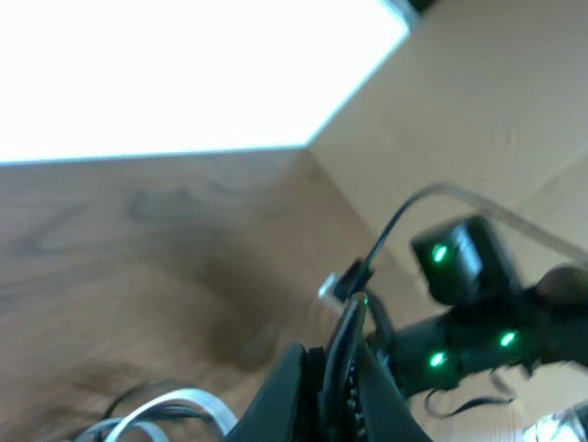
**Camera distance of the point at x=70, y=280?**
42.4 centimetres

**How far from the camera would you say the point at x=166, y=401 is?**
40.6 centimetres

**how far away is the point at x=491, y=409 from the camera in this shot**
81.8 centimetres

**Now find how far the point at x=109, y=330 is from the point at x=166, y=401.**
8.9 centimetres

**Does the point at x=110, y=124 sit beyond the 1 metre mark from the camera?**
no

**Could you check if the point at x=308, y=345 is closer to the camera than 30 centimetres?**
no

